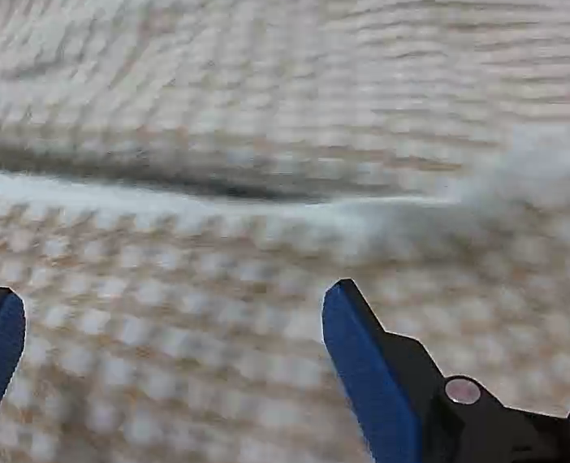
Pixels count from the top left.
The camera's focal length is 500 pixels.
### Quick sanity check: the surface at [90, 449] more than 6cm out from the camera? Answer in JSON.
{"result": true}

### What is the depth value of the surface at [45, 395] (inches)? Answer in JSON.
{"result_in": 4.9}

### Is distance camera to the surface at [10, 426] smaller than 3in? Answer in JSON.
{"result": false}

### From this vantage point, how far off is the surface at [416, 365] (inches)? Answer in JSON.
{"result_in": 3.6}

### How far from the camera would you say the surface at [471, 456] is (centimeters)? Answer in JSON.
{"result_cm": 6.7}

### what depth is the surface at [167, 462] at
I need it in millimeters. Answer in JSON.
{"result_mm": 117}

